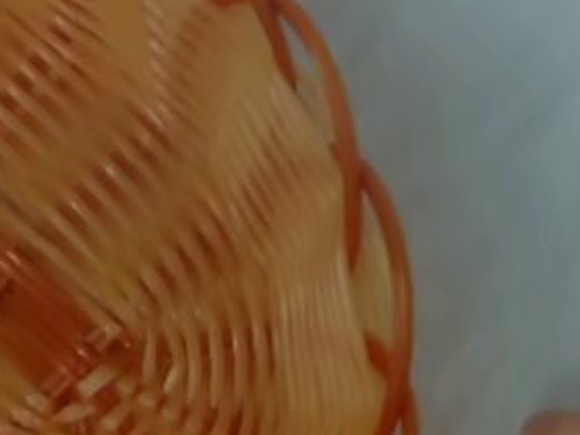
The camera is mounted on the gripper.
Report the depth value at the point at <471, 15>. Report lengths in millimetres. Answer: 223 mm.
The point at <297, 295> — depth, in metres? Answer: 0.199 m.
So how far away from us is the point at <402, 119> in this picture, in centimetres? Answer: 22.2 cm.
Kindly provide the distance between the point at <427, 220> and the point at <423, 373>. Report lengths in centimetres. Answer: 2.7 cm.
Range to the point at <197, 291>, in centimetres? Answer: 21.3 cm.
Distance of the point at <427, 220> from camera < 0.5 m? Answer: Yes.
